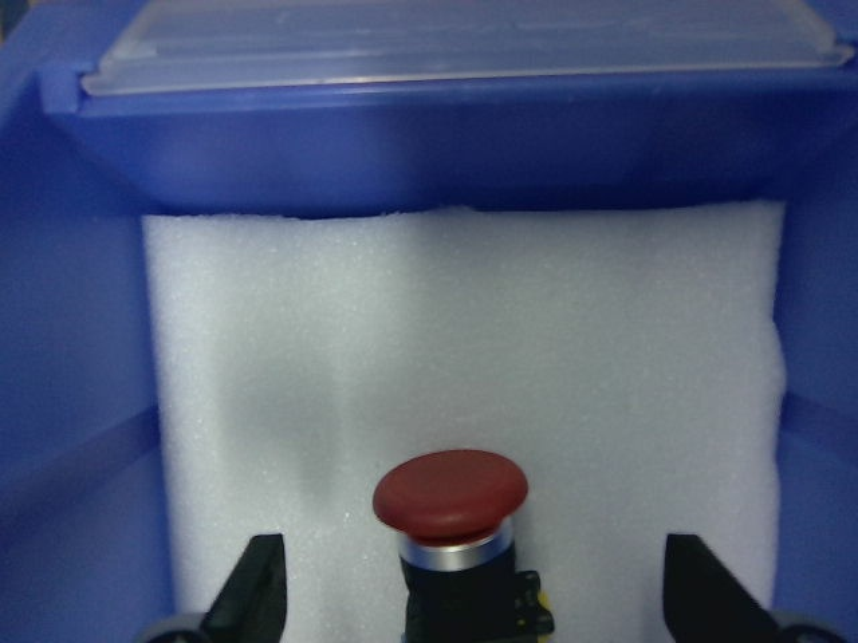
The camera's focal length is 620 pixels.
Prompt: on the wrist cam picture how far up or down is the red button at pixel (445,496) from where the fingers aim
(Unit: millimetres) A rough figure will do. Say it as you would aloud.
Response: up by nineteen millimetres

Prompt: How far apart sideways are the gripper tips and the red button at pixel (445,496), and in what direction, in millimetres? A rough figure will do. Say it as you would aloud.
Response: left by nine millimetres

